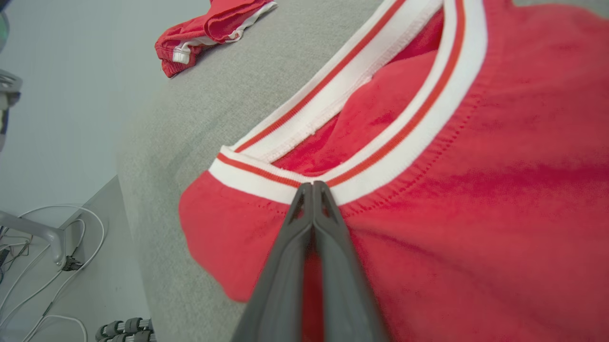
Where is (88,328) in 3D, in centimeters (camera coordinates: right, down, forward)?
(-62.0, 45.6, 63.7)

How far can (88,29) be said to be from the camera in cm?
68.5

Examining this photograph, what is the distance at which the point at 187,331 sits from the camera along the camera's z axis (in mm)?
132

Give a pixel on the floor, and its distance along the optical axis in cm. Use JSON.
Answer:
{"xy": [102, 288], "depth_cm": 70.4}

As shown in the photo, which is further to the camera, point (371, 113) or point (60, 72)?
point (60, 72)

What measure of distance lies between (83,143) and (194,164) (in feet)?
3.15

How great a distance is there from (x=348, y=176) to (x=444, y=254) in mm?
46

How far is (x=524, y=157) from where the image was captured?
3.13 inches

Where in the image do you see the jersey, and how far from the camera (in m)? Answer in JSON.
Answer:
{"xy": [476, 166], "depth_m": 0.086}

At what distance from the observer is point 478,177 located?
3.34 inches

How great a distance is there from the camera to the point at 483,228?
0.08 meters

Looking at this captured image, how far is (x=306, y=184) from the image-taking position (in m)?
0.10

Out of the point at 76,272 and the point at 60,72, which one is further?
the point at 76,272

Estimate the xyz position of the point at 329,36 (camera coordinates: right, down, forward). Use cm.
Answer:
(2.3, -12.8, 22.5)

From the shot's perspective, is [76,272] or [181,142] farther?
[76,272]

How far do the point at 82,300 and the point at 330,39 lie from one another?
1023 mm

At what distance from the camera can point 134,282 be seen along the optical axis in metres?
0.67

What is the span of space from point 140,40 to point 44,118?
40.4 cm

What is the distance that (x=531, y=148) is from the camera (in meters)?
0.08
